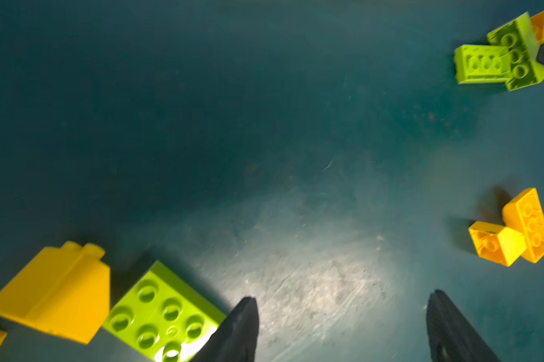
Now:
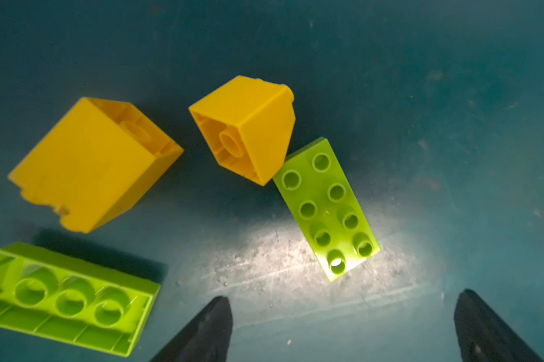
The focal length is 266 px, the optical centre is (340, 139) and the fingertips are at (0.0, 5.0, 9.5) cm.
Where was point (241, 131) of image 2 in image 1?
[32, 321]
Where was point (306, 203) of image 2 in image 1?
[143, 337]
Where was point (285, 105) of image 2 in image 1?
[91, 264]
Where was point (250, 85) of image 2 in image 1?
[50, 259]
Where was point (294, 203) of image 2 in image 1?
[131, 341]
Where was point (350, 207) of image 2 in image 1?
[193, 317]
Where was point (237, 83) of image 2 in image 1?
[38, 260]
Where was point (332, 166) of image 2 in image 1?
[160, 293]
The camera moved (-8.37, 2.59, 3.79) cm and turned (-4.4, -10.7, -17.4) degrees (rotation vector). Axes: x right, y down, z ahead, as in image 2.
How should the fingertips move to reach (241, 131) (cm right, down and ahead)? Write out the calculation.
In image 1: (32, 321)
Lens distortion: small
With the camera's turn undone = (32, 321) rotated by (4.4, 10.7, 17.4) degrees = (108, 193)
Shift in x = 108 - 241 = -133 px
Pixels from centre = 108 - 340 = -232 px
Depth = (focal length * move right - pixels from centre * move ahead) / shift = (266 * (-8.37) - (-232) * 3.79) / (-133) = (-2226.42 - (-879.28)) / (-133) = -1347.14 / (-133) = 10.1 cm
Right of the camera = (x - centre x) * depth / focal length = (241 - 340) * 10.1 / 266 = -3.8 cm
Down from the camera = (y - centre y) * depth / focal length = (131 - 139) * 10.1 / 266 = -0.3 cm
Offset = (right, down, depth) - fingertips = (-3.8, -0.3, 10.1) - (0.0, 5.0, 9.5) = (-3.8, -5.3, 0.6) cm
If I closed now, would that point be between the fingertips? no
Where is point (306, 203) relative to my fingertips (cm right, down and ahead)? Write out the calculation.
In image 1: (143, 337)
Lens distortion: small
With the camera's turn undone = (143, 337) rotated by (4.4, 10.7, 17.4) degrees = (179, 237)
Shift in x = 179 - 306 = -127 px
Pixels from centre = 179 - 340 = -161 px
Depth = (focal length * move right - pixels from centre * move ahead) / shift = (266 * (-8.37) - (-161) * 3.79) / (-127) = (-2226.42 - (-610.19)) / (-127) = -1616.23 / (-127) = 12.7 cm
Right of the camera ≈ -1.7 cm
Down from the camera ≈ 2.9 cm
Offset = (right, down, depth) - fingertips = (-1.7, 2.9, 12.7) - (0.0, 5.0, 9.5) = (-1.7, -2.1, 3.2) cm
If I closed now, would that point be between the fingertips? no
